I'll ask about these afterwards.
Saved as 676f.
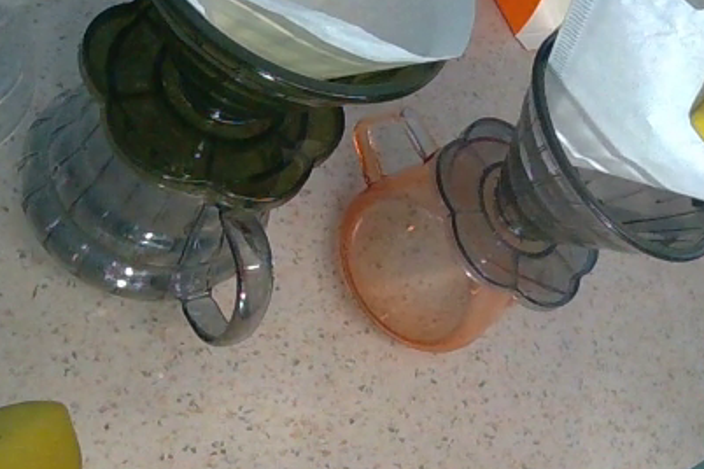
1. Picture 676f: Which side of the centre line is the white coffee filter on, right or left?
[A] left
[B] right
B
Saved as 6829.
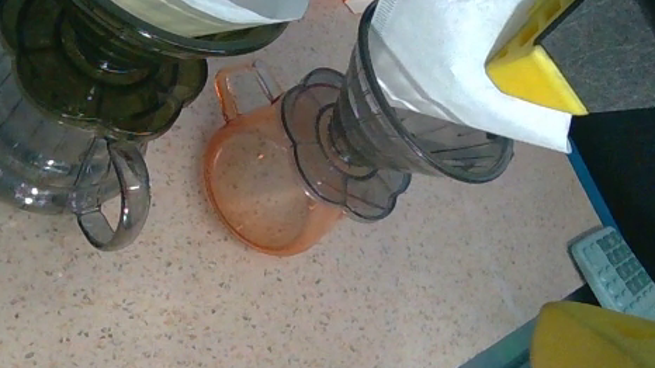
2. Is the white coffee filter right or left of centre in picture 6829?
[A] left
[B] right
B
